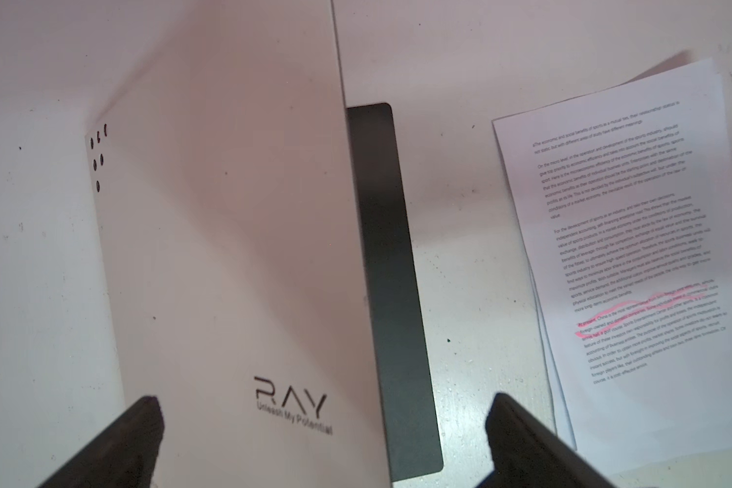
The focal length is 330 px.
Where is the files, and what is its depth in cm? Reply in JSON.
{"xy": [629, 257], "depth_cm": 30.7}
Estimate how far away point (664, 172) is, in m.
0.312
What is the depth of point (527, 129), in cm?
30.0
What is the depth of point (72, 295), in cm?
26.2
